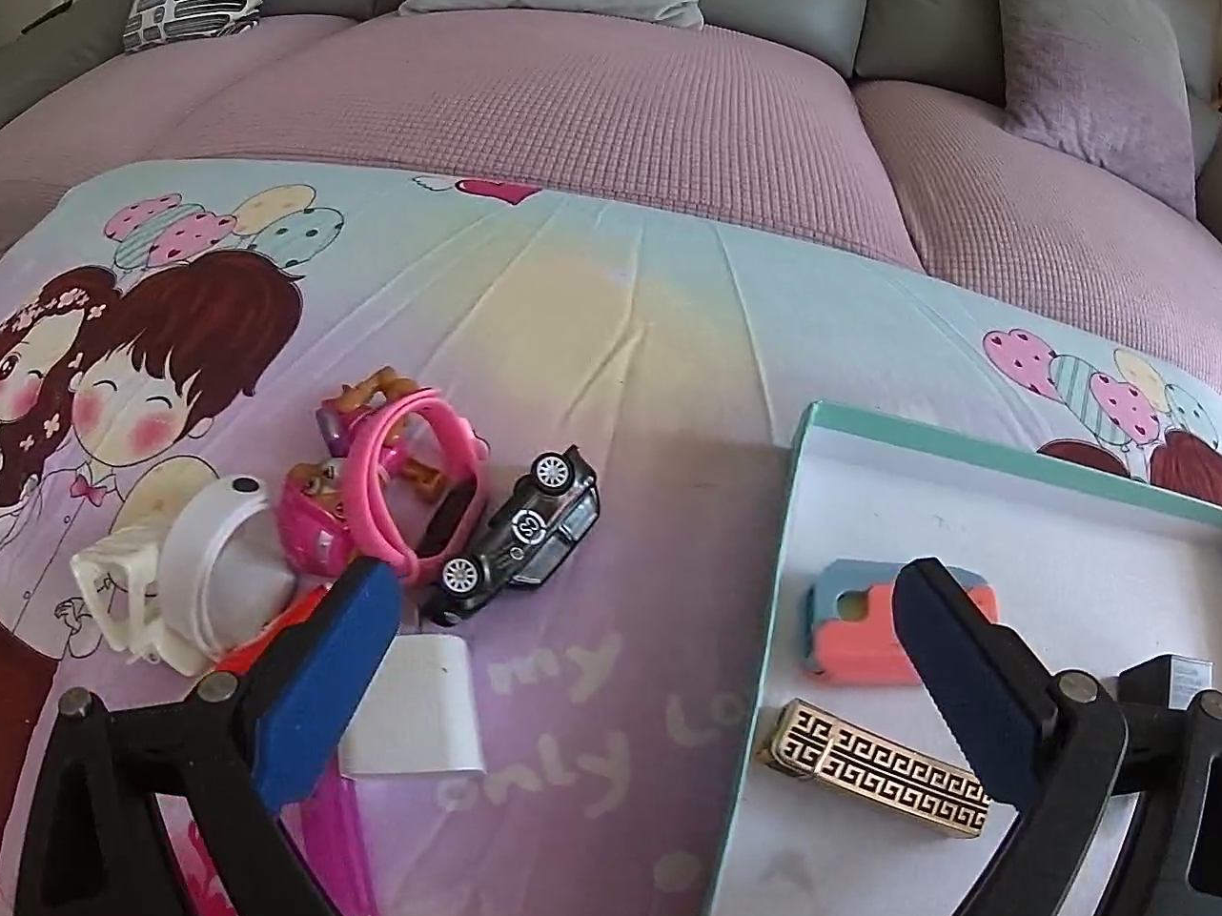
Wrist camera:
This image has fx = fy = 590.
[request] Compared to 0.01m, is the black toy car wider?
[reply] yes
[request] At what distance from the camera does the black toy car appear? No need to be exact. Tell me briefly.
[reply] Approximately 0.17m.
